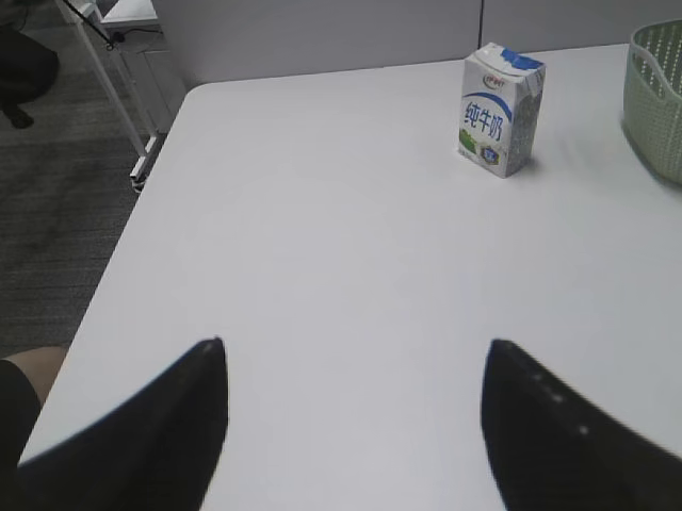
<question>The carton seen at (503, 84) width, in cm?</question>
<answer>Looks like 6.6 cm.</answer>
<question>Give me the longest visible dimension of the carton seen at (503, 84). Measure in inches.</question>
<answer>I make the carton seen at (503, 84) about 4.3 in.</answer>
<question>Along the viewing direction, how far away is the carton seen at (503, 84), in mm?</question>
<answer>It's about 427 mm away.</answer>
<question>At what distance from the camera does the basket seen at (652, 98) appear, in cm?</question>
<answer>Estimated at 43.8 cm.</answer>
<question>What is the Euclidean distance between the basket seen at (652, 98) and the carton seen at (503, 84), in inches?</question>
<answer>I get 5.0 in.</answer>
